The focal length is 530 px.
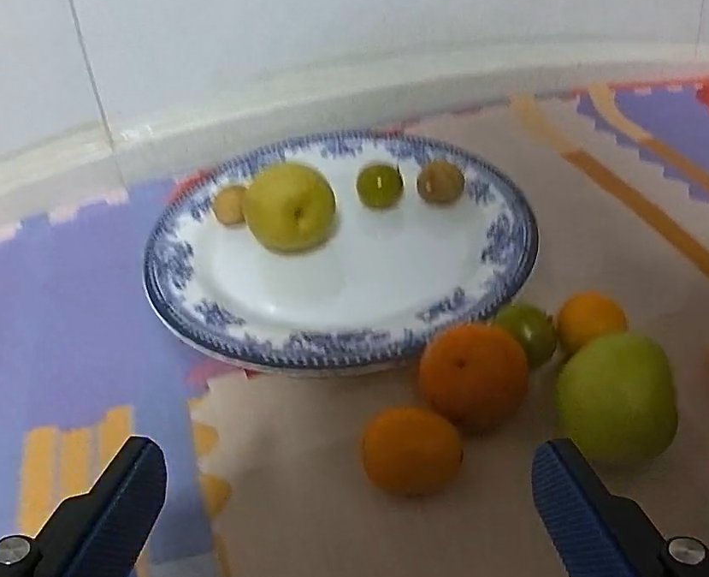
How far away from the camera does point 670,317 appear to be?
0.765ft

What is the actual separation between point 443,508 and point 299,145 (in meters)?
0.276

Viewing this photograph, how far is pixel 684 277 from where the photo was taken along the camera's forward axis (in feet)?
0.835

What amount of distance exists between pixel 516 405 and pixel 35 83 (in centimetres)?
35.0

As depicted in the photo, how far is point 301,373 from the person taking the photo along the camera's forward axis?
212 millimetres

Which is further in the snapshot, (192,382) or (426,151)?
(426,151)

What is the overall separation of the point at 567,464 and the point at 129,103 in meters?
0.349

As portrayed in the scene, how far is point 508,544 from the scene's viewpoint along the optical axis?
0.161 meters

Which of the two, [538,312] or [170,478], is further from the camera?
[538,312]

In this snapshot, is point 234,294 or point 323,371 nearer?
point 323,371

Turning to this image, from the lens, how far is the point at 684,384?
0.203 meters

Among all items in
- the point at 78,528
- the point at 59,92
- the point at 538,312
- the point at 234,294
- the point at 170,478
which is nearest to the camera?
the point at 78,528

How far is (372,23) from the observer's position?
1.152 ft

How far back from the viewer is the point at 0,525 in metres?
0.171

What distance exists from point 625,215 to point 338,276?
18.8 cm

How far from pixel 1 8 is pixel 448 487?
375 mm

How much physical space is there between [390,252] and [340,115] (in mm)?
144

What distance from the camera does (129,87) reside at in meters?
0.322

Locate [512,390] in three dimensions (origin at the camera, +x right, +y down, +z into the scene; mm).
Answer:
(58, 37, 183)

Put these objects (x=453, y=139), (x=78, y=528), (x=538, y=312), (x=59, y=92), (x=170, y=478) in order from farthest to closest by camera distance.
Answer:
(x=453, y=139)
(x=59, y=92)
(x=538, y=312)
(x=170, y=478)
(x=78, y=528)

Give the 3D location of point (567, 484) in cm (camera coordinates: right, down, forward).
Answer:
(4.2, 3.8, 9.3)

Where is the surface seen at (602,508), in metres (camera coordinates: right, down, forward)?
(0.045, 0.039, 0.081)

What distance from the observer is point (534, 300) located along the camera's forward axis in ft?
0.822
